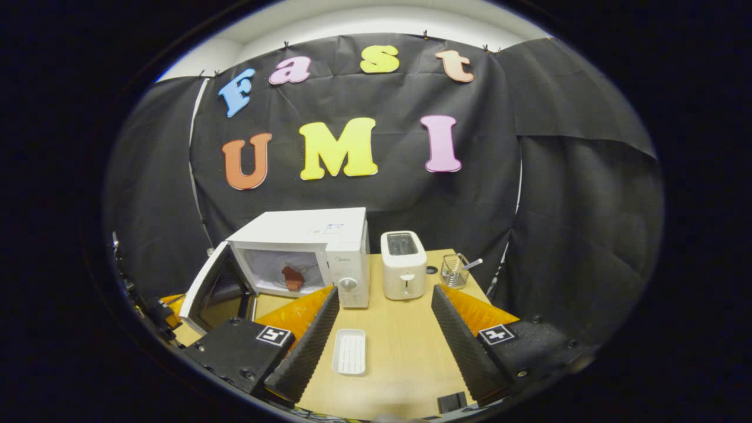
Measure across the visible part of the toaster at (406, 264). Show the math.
True span ≈ 11.7 cm
Edges: (383, 267), (426, 263)
Apparent span = sqrt((426 - 383)^2 + (267 - 263)^2) = 43 px
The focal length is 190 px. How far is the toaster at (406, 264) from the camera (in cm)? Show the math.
Depth = focal length * true span / apparent span = 190 * 11.7 / 43 = 51.7 cm
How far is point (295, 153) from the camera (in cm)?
78.8
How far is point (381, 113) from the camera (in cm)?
75.3
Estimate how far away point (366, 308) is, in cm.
48.9
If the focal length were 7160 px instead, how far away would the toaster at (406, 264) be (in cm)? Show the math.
Depth = focal length * true span / apparent span = 7160 * 11.7 / 43 = 1948.2 cm
